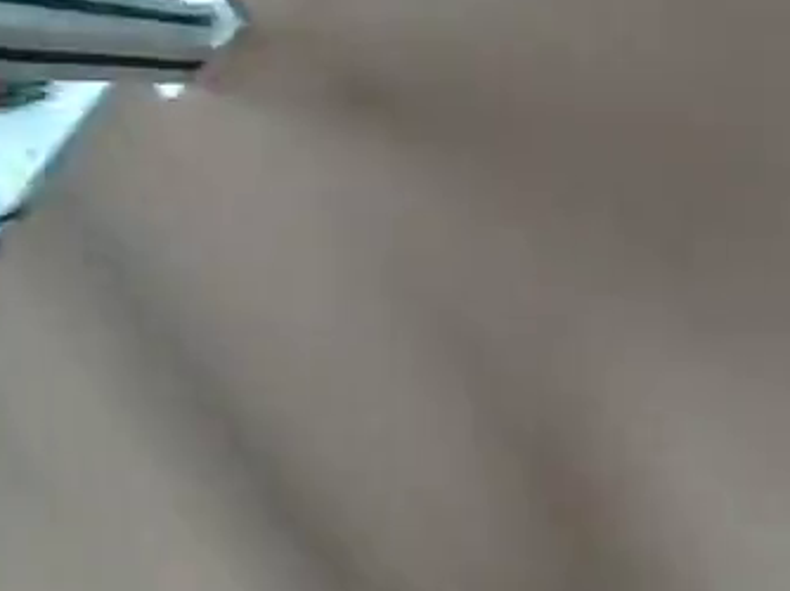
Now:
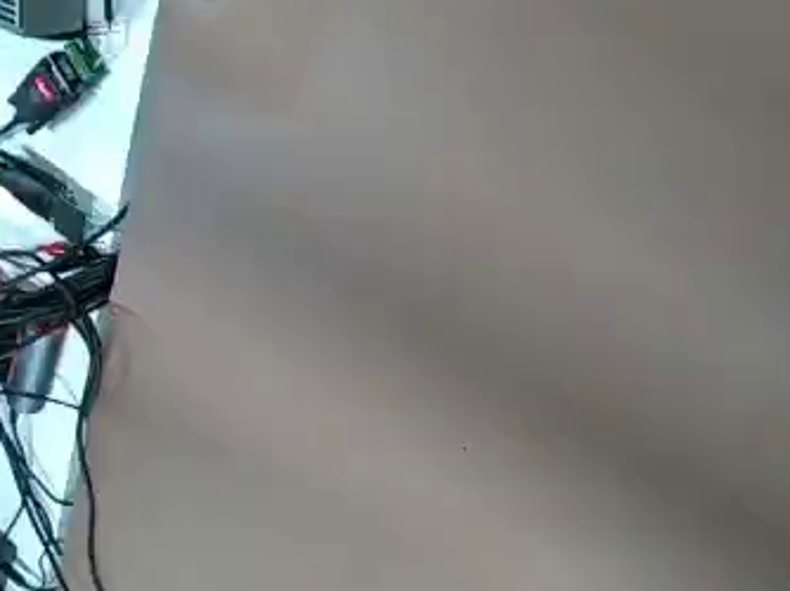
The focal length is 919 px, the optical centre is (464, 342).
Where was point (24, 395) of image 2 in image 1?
out of view
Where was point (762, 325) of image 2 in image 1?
[503, 558]
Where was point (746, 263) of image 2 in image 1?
[509, 508]
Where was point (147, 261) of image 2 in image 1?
[16, 268]
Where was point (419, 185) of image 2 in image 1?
[281, 328]
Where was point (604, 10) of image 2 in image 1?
[477, 277]
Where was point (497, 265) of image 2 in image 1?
[319, 419]
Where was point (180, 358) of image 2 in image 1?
[11, 360]
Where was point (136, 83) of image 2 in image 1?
[70, 122]
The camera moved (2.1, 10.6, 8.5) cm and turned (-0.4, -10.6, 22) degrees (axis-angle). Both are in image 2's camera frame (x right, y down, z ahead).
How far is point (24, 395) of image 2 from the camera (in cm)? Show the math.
Same point in image 1: out of view, so can't triangulate
Depth ≈ 77.2 cm
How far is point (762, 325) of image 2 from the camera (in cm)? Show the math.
Same point in image 1: (503, 558)
Lens distortion: small
Corrected for the turn = (503, 558) rotated by (0.4, 10.6, -22) degrees = (753, 494)
Disparity in y = 494 − 325 = 169 px
Pixels from centre = 494 − 342 = 152 px
Depth = (focal length × move down − pixels from centre × move ahead) ÷ disparity = (919 × 10.6 − 152 × 8.5) ÷ 169 = (9741.4 − 1292) ÷ 169 = 8449.4 ÷ 169 = 50.0 cm
